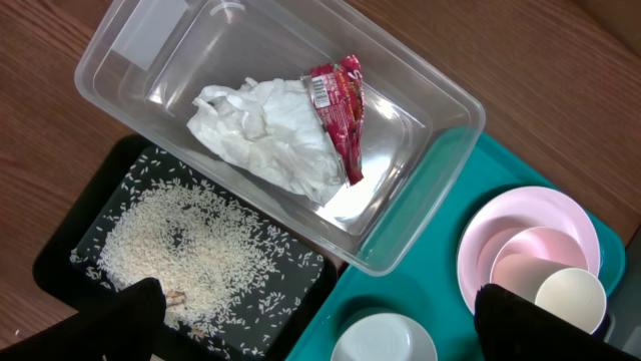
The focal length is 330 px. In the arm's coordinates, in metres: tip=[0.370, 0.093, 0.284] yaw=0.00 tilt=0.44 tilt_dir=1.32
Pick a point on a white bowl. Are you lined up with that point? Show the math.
White bowl: at (386, 337)
Going straight down, the gripper lands at: (292, 202)
Error right in the picture ≈ 0.115 m
Error up in the picture ≈ -0.166 m
Picture right, in the arm's axes = (cos(yaw), sin(yaw)) = (cos(0.00), sin(0.00)) = (1.000, 0.000)
Picture up, in the arm's axes = (-sin(yaw), cos(yaw)) = (0.000, 1.000)
Move = error right · picture right + error up · picture up = 0.115 · (1.000, 0.000) + (-0.166) · (0.000, 1.000) = (0.115, -0.166) m
Target = tip + move = (0.370, 0.093) + (0.115, -0.166) = (0.485, -0.073) m
Length of the move = √(0.115² + (-0.166)²) = 0.202 m
Lined up (within 0.02 m)? 0.202 ≥ 0.02, so no
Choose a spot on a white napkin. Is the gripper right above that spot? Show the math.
White napkin: at (254, 123)
Going straight down, the gripper lands at: (292, 202)
Error right in the picture ≈ -0.041 m
Error up in the picture ≈ 0.085 m
Picture right, in the arm's axes = (cos(yaw), sin(yaw)) = (cos(0.00), sin(0.00)) = (1.000, 0.000)
Picture up, in the arm's axes = (-sin(yaw), cos(yaw)) = (0.000, 1.000)
Move = error right · picture right + error up · picture up = -0.041 · (1.000, 0.000) + 0.085 · (0.000, 1.000) = (-0.041, 0.085) m
Target = tip + move = (0.370, 0.093) + (-0.041, 0.085) = (0.329, 0.178) m
Length of the move = √((-0.041)² + 0.085²) = 0.094 m
Lined up (within 0.02 m)? 0.094 ≥ 0.02, so no
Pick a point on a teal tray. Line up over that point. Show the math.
Teal tray: at (417, 291)
Going straight down, the gripper lands at: (292, 202)
Error right in the picture ≈ 0.154 m
Error up in the picture ≈ -0.111 m
Picture right, in the arm's axes = (cos(yaw), sin(yaw)) = (cos(0.00), sin(0.00)) = (1.000, 0.000)
Picture up, in the arm's axes = (-sin(yaw), cos(yaw)) = (0.000, 1.000)
Move = error right · picture right + error up · picture up = 0.154 · (1.000, 0.000) + (-0.111) · (0.000, 1.000) = (0.154, -0.111) m
Target = tip + move = (0.370, 0.093) + (0.154, -0.111) = (0.524, -0.018) m
Length of the move = √(0.154² + (-0.111)²) = 0.190 m
Lined up before moving (within 0.02 m)? 0.190 ≥ 0.02, so no
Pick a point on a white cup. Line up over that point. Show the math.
White cup: at (557, 286)
Going straight down, the gripper lands at: (292, 202)
Error right in the picture ≈ 0.257 m
Error up in the picture ≈ -0.074 m
Picture right, in the arm's axes = (cos(yaw), sin(yaw)) = (cos(0.00), sin(0.00)) = (1.000, 0.000)
Picture up, in the arm's axes = (-sin(yaw), cos(yaw)) = (0.000, 1.000)
Move = error right · picture right + error up · picture up = 0.257 · (1.000, 0.000) + (-0.074) · (0.000, 1.000) = (0.257, -0.074) m
Target = tip + move = (0.370, 0.093) + (0.257, -0.074) = (0.627, 0.019) m
Length of the move = √(0.257² + (-0.074)²) = 0.267 m
Lined up before moving (within 0.02 m)? 0.267 ≥ 0.02, so no
